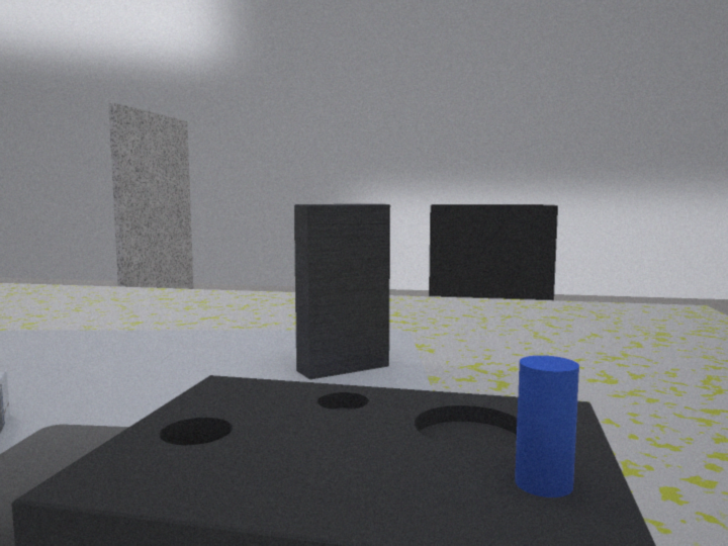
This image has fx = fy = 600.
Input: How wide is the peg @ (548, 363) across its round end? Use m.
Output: 0.01
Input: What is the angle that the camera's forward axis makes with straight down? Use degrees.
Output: 82
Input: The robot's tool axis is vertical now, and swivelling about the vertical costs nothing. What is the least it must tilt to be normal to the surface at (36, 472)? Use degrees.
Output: 0
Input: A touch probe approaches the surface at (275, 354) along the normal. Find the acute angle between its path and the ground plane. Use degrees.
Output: 90
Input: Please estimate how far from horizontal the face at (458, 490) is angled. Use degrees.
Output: 0
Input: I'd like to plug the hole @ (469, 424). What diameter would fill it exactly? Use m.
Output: 0.03
